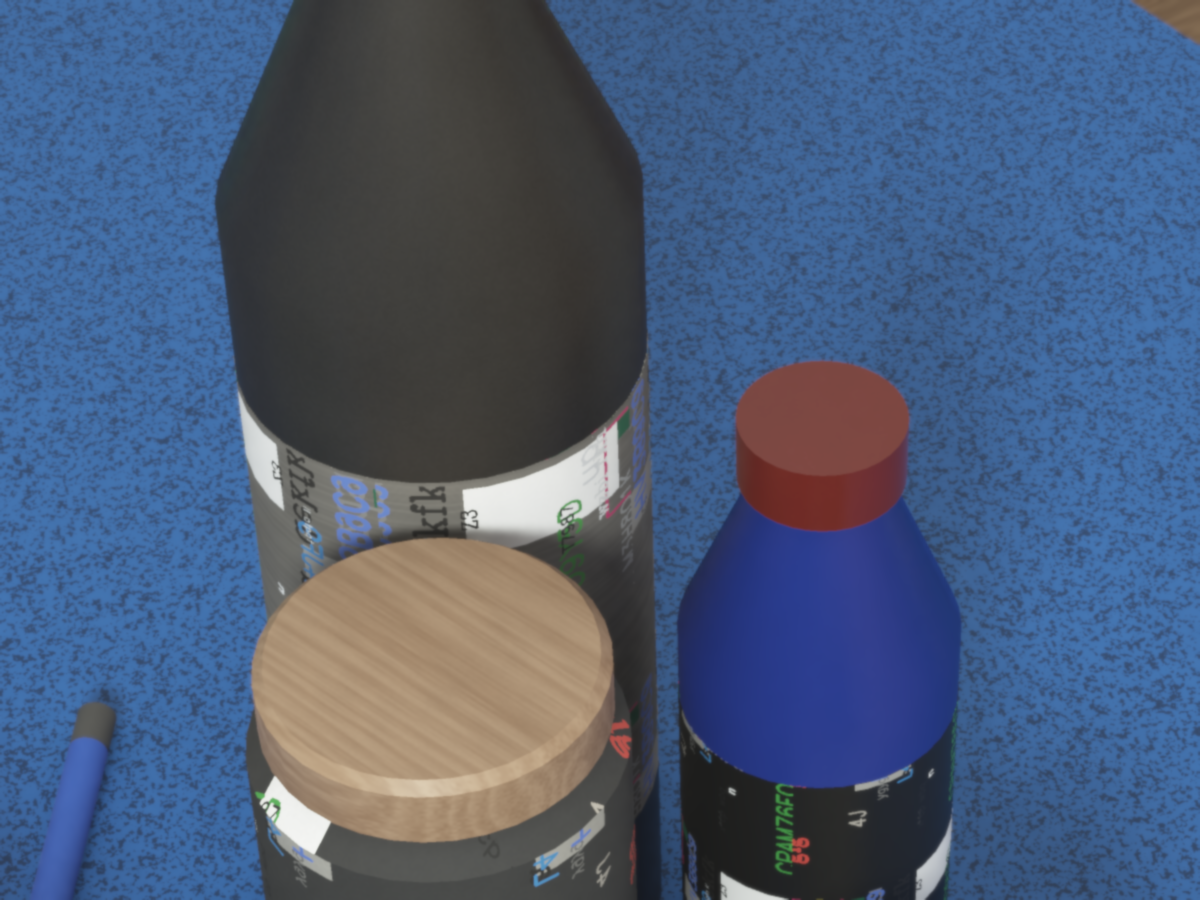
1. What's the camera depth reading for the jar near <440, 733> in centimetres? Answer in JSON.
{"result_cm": 60.3}
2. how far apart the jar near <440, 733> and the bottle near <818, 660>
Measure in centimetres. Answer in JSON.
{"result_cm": 7.4}
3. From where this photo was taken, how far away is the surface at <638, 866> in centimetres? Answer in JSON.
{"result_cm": 73.7}
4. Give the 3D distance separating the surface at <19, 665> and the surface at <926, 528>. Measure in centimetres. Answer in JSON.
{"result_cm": 21.1}
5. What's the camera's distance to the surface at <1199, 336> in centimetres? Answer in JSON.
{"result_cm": 89.2}
